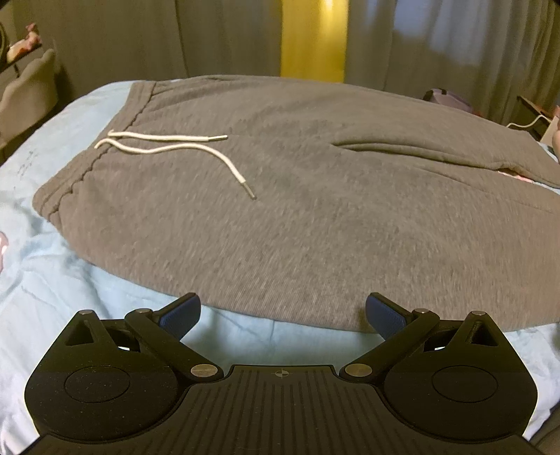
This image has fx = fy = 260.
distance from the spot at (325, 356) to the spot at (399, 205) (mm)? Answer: Taking depth into account, the spot at (325, 356) and the spot at (399, 205) are 159 mm apart.
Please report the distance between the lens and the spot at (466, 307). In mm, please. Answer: The z-distance from the camera to the spot at (466, 307) is 170 mm.
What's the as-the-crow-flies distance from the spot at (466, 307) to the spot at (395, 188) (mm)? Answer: As the crow flies, the spot at (466, 307) to the spot at (395, 188) is 138 mm.
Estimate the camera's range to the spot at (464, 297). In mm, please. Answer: In this image, the depth of the spot at (464, 297) is roughly 175 mm.
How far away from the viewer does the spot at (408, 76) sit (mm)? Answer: The z-distance from the camera to the spot at (408, 76) is 917 mm.
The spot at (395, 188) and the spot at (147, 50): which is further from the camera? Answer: From the camera's viewpoint, the farther of the spot at (395, 188) and the spot at (147, 50) is the spot at (147, 50).
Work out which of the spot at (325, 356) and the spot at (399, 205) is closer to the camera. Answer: The spot at (325, 356) and the spot at (399, 205) differ in depth, and the closer of them is the spot at (325, 356).
